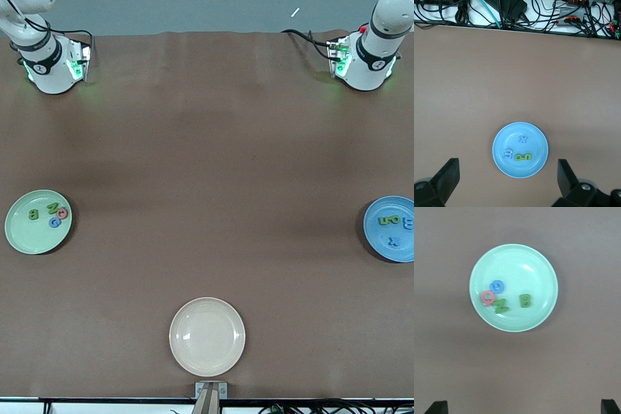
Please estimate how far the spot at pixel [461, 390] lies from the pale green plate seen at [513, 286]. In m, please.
0.297 m
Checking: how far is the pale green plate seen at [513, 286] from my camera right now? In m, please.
0.606 m
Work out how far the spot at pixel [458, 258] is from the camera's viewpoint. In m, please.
0.615 m
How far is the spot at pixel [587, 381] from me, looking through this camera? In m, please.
0.626 m
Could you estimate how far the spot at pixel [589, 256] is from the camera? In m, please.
0.575 m
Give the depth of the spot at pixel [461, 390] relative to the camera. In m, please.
0.672 m
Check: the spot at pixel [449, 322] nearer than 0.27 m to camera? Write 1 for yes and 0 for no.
0
